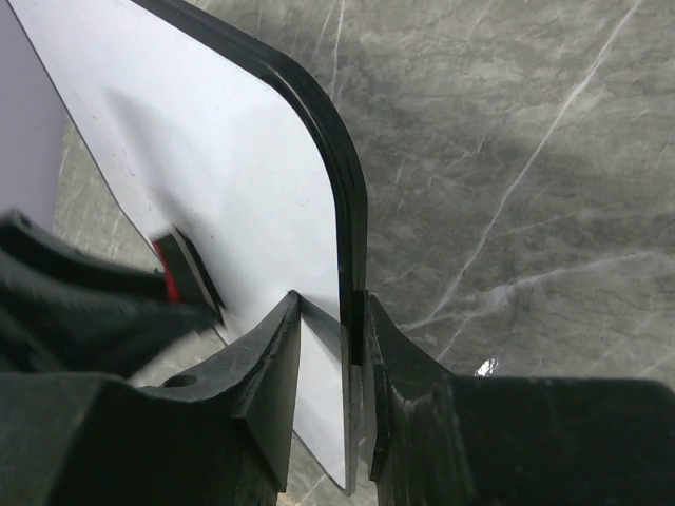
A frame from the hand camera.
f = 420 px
Q: Work out whether the spot at pixel column 259, row 131 or the spot at pixel column 208, row 391 is the more distant one.
A: The spot at pixel column 259, row 131
Q: Calculate the distance from the spot at pixel column 259, row 131 to the spot at pixel column 39, row 79.
A: 0.738 meters
Q: Is the spot at pixel column 286, row 124 nearer than 0.3 meters to the camera or not?
A: Yep
Q: i need the depth for the spot at pixel column 39, row 79
A: 0.651 meters
Q: What's the camera depth reading for the spot at pixel column 648, row 213?
A: 0.206 meters
Q: So how far away from us is the spot at pixel column 152, row 109 in this picture?
A: 0.189 meters
